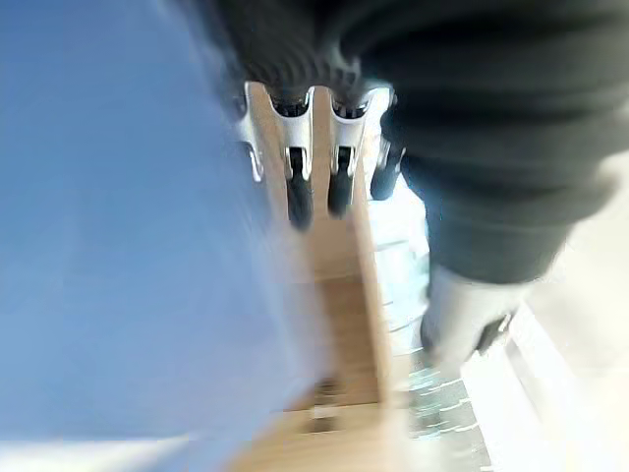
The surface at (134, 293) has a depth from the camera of 5.9 in.
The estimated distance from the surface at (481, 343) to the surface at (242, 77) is 6.4 in.
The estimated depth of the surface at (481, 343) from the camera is 6.4 in.
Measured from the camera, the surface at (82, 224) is 5.0 in away.
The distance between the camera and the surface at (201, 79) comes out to 5.3 in.
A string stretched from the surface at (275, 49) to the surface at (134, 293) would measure 5.3 in.
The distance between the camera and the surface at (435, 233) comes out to 3.6 in.
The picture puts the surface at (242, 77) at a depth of 2.7 in.
